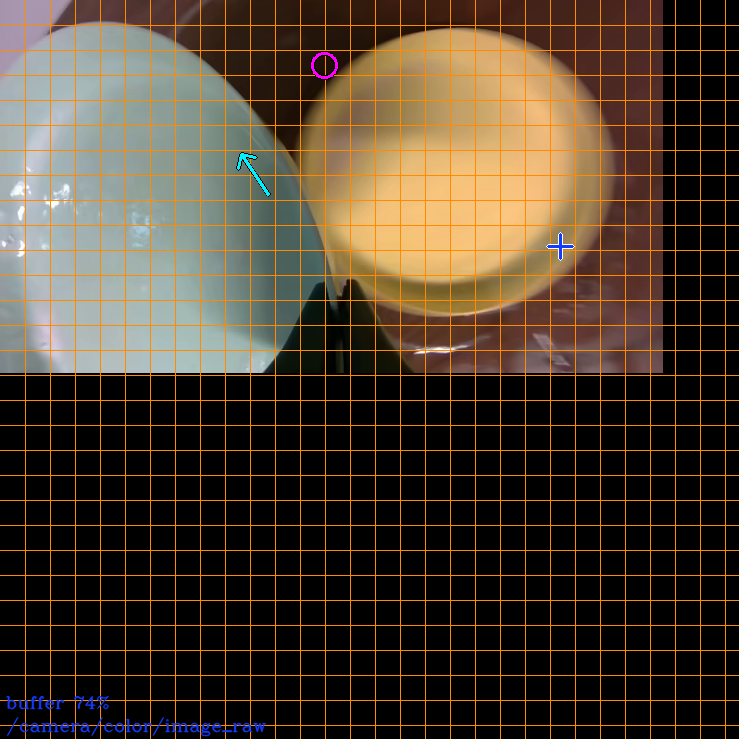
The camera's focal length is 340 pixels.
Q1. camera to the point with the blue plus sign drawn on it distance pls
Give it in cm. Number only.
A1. 21.1

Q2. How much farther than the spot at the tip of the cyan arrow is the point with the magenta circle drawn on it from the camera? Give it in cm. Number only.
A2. 15.5

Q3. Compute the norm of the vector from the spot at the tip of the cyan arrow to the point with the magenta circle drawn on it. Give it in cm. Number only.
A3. 18.0

